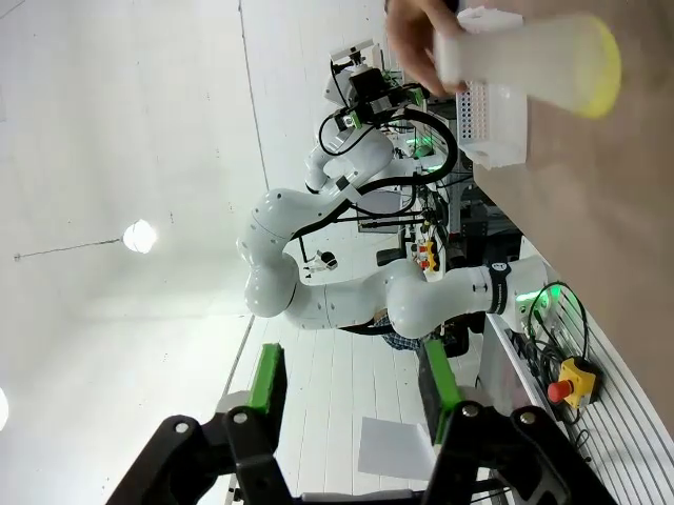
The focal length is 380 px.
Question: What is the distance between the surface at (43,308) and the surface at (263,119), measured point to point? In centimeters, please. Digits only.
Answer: 354.0

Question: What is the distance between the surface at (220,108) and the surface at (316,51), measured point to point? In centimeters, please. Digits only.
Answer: 134.1

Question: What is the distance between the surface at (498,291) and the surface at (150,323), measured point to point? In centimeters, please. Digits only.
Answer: 395.2

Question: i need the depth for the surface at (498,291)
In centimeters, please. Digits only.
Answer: 82.3

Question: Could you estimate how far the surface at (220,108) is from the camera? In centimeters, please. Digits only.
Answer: 422.4

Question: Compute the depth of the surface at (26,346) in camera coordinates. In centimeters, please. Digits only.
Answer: 315.1

